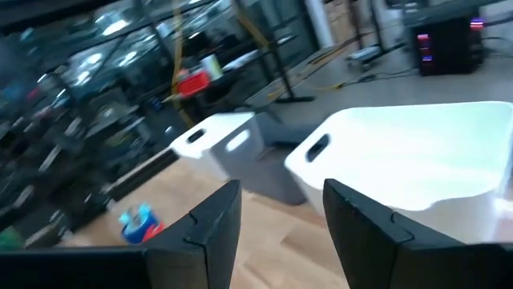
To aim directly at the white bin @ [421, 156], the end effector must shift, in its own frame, down.
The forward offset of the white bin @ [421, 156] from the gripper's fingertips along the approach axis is 20.1cm.
